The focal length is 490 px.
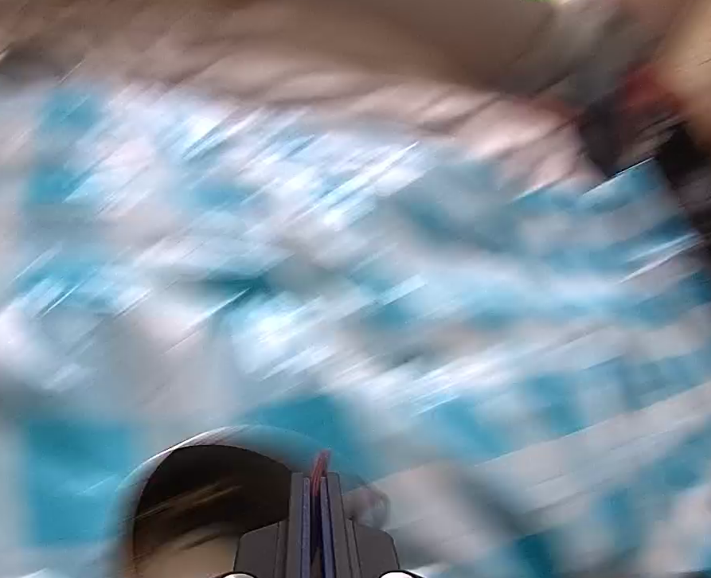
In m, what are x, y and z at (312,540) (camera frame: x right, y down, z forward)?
(-0.008, 0.052, 0.092)

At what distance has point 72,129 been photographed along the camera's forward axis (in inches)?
13.46

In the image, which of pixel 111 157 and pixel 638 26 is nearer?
pixel 111 157

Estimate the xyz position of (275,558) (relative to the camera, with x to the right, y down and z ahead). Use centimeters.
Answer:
(-1.5, 5.1, 8.2)

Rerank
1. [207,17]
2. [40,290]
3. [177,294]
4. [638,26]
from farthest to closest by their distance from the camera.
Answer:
[638,26] → [207,17] → [177,294] → [40,290]

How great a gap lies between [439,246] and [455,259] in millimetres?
20

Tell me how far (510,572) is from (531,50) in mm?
1291

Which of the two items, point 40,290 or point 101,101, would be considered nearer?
point 40,290

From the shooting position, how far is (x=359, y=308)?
1.093ft

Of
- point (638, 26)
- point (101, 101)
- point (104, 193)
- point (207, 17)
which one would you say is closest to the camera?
point (104, 193)

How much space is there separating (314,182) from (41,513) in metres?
0.340

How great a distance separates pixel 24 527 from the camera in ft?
0.435

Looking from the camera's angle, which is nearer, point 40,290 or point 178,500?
point 178,500

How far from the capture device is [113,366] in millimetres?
205

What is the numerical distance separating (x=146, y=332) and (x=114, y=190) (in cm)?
13.7

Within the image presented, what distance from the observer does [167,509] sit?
0.509ft

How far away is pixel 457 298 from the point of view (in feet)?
1.353

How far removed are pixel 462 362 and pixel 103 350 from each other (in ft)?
0.789

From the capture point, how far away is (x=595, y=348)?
457 mm

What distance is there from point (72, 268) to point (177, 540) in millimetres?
156

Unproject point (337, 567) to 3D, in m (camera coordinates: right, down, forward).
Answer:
(-0.002, 0.051, 0.080)

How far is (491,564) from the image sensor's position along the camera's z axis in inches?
8.55

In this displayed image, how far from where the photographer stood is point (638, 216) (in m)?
0.759
